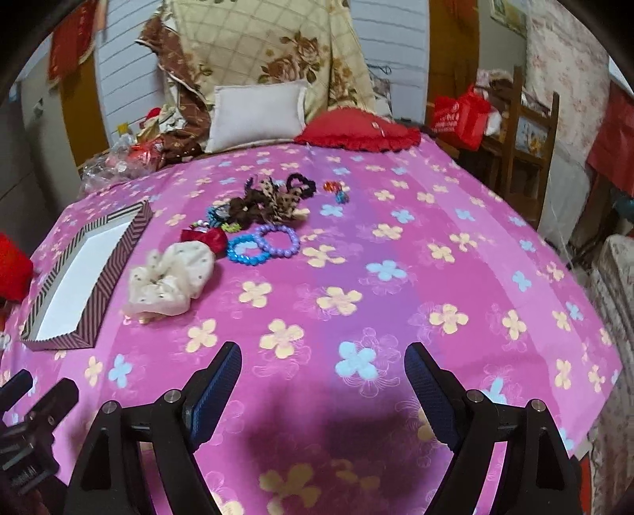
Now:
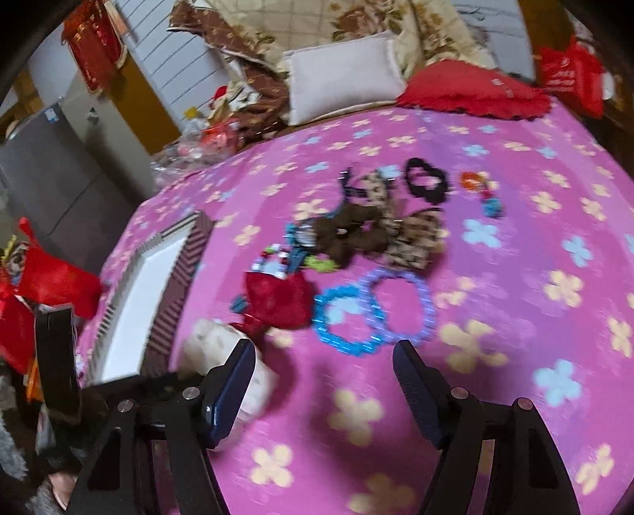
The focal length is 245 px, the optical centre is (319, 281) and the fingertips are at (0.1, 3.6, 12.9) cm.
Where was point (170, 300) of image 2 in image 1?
[116, 263]
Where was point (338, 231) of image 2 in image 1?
[243, 208]
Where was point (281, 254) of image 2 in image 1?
[204, 223]
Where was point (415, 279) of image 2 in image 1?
[287, 229]
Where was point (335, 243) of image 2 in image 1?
[241, 211]
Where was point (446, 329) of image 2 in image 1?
[305, 249]
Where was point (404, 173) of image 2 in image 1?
[286, 182]
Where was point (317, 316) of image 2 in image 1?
[230, 250]
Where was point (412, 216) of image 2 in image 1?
[286, 195]
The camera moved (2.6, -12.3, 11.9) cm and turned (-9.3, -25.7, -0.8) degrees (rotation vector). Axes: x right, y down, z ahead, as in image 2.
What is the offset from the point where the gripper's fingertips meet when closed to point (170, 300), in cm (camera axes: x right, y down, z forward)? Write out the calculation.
In image 1: (116, 263)
Lens distortion: too large to triangulate
Estimated depth: about 26.6 cm
Right of the camera: about -18.6 cm
Down from the camera: about 2.5 cm
Offset = (right, down, depth) - fingertips = (-18.6, 2.5, 26.6) - (0.1, 3.6, 12.9) = (-18.7, -1.1, 13.7) cm
Would closing now pinch that exact spot? no
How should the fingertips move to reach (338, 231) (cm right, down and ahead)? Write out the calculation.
In image 1: (243, 208)
Lens distortion: too large to triangulate
Estimated depth: about 20.6 cm
Right of the camera = (x - centre x) * depth / focal length = (338 - 319) * 20.6 / 245 = 1.6 cm
Down from the camera = (y - centre y) * depth / focal length = (231 - 281) * 20.6 / 245 = -4.2 cm
Offset = (right, down, depth) - fingertips = (1.6, -4.2, 20.6) - (0.1, 3.6, 12.9) = (1.5, -7.8, 7.7) cm
Would closing now pinch that exact spot? no
